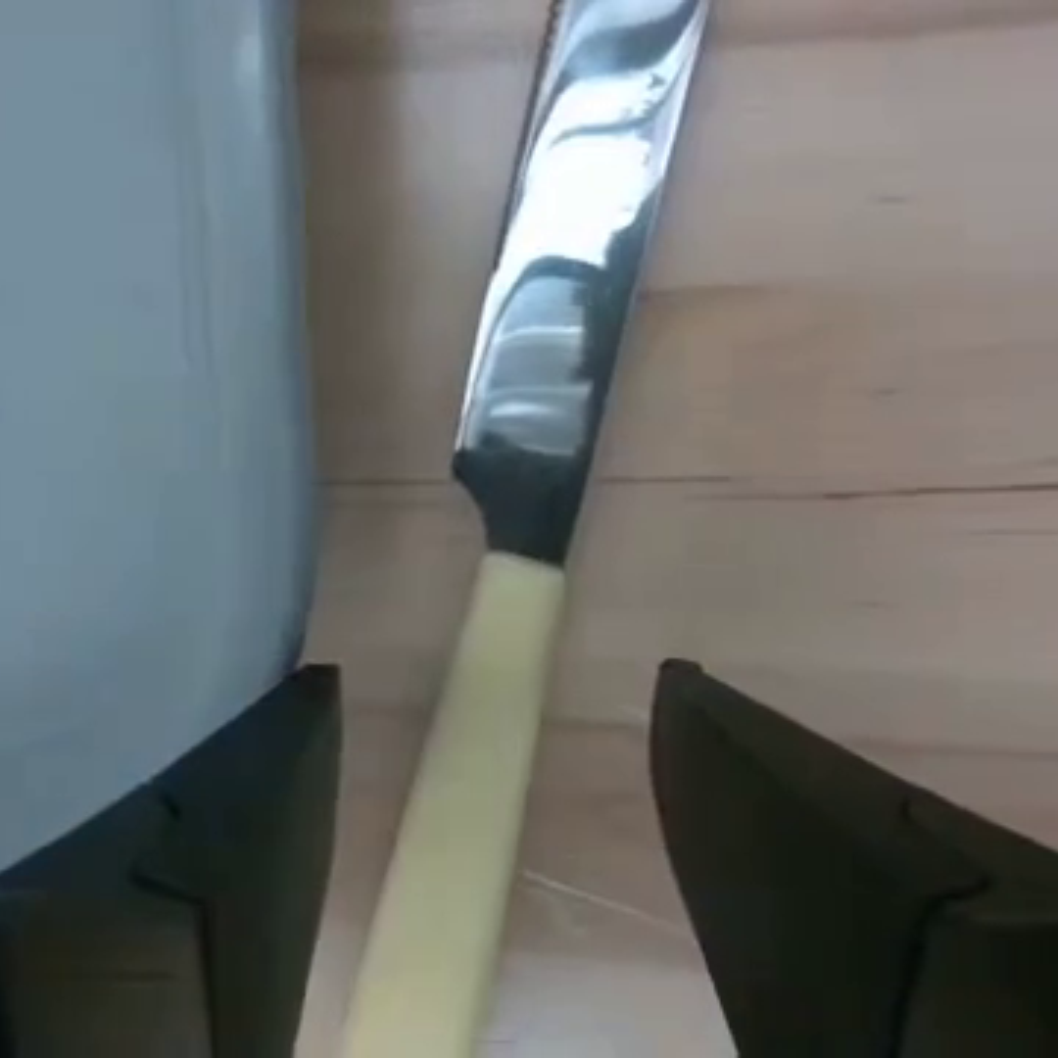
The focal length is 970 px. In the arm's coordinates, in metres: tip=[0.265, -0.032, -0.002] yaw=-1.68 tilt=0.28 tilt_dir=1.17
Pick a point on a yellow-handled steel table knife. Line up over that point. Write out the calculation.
Yellow-handled steel table knife: pixel (524, 442)
Spot straight below the gripper: (507, 670)
Gap right in the picture ~ 0.000 m
Gap up in the picture ~ 0.027 m
Picture right, in the arm's axes = (cos(yaw), sin(yaw)) = (cos(-1.68), sin(-1.68)) = (-0.109, -0.994)
Picture up, in the arm's axes = (-sin(yaw), cos(yaw)) = (0.994, -0.109)
Move = gap right * picture right + gap up * picture up = 0.000 * (-0.109, -0.994) + 0.027 * (0.994, -0.109) = (0.027, -0.003) m
New position = tip + move = (0.265, -0.032) + (0.027, -0.003) = (0.292, -0.035) m
Length of the move = sqrt(0.027**2 + (-0.003)**2) = 0.027 m
Already lined up (within 0.02 m)? 0.027 >= 0.02, so no
